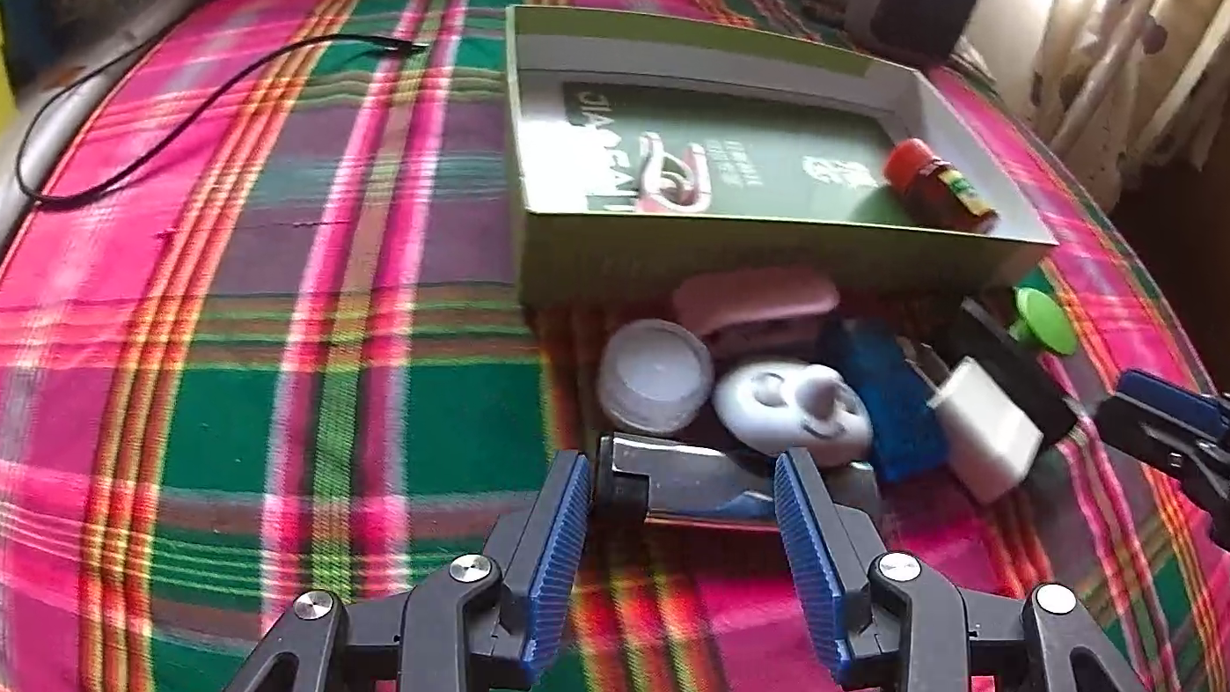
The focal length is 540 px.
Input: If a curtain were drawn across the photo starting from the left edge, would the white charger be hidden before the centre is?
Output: no
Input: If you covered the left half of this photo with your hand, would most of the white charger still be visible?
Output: yes
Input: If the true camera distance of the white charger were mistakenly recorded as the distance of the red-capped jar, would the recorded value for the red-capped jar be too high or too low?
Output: too low
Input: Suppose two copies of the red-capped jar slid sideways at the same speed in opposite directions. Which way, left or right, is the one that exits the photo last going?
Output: left
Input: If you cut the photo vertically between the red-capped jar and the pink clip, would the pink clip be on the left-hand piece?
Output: yes
